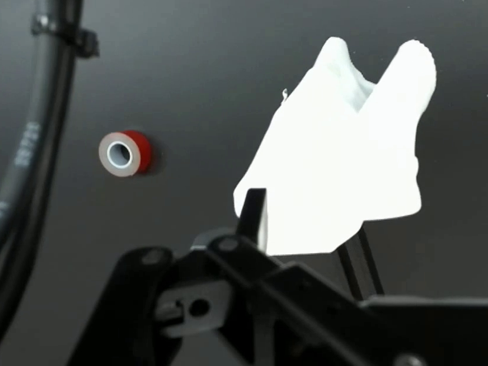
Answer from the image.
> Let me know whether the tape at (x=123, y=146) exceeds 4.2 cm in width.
yes
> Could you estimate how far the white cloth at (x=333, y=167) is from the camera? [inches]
8.5
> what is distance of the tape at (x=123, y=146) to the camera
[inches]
19.7
